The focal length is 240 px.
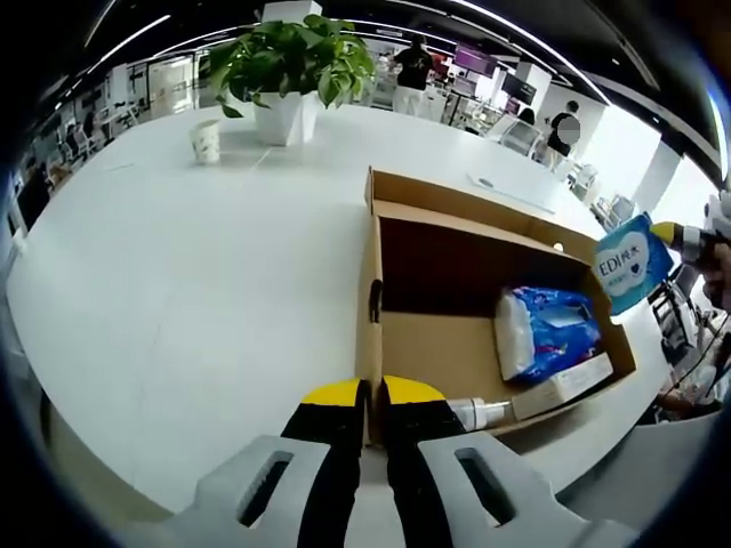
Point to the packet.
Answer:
[625,263]

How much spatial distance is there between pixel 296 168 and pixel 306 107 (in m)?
0.151

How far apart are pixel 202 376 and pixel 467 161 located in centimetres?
71.7

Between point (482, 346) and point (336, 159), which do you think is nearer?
point (482, 346)

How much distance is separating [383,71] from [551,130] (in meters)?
2.538

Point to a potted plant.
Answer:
[291,69]

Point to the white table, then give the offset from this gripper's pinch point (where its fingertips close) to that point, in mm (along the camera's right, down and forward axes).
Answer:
(194,263), offset (-205, -60, 100)

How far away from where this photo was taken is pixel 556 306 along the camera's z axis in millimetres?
199

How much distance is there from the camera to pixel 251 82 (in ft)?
0.966

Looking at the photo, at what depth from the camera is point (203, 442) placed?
11.8 centimetres

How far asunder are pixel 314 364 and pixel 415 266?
0.119 meters

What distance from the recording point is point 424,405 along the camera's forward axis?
3.17 inches

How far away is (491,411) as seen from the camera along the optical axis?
0.155 meters

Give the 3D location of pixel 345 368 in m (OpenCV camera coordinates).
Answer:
(-0.023, 0.081, 0.189)

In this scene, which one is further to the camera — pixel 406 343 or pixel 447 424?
pixel 406 343

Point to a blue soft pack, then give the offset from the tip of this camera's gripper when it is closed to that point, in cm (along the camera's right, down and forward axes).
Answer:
[548, 331], offset (17.2, 0.8, 5.9)

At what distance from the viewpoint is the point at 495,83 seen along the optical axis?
2.625 m

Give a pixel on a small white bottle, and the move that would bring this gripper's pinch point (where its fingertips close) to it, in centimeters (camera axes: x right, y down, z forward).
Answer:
[474,411], offset (8.0, 5.7, 2.6)

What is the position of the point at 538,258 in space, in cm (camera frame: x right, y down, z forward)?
(17.0, -1.3, 20.7)

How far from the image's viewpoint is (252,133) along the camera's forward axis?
1.628 feet

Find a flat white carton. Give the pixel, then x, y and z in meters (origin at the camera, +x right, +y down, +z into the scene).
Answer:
(565, 386), at (0.158, 0.095, 0.134)

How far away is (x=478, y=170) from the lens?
0.557 m

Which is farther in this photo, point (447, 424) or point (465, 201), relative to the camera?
point (465, 201)
